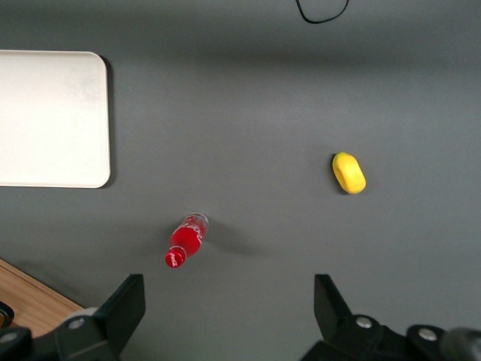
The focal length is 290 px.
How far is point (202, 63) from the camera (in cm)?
57.0
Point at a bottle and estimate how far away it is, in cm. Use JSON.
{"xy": [186, 238], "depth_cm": 47.8}
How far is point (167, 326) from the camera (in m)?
0.646
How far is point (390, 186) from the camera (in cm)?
60.1
